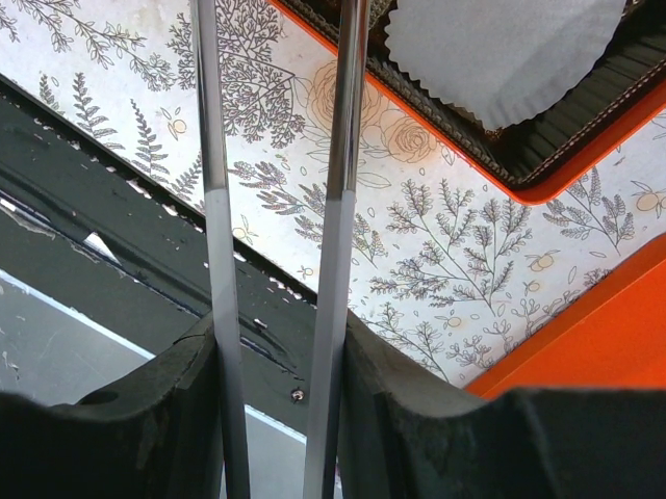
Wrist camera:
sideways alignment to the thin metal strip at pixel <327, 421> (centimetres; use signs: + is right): +1.1
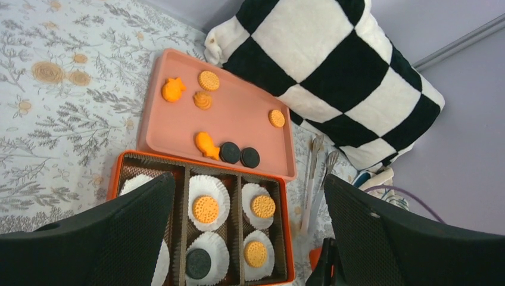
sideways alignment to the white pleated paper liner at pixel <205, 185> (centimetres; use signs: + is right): -8.7
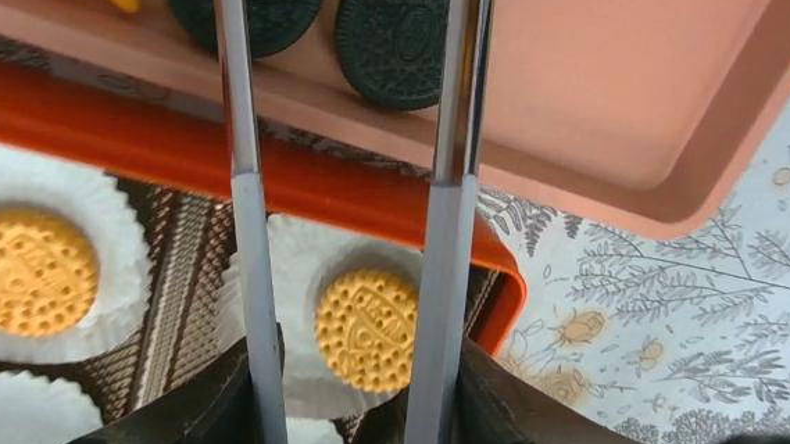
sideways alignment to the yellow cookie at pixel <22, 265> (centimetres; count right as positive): -11.4
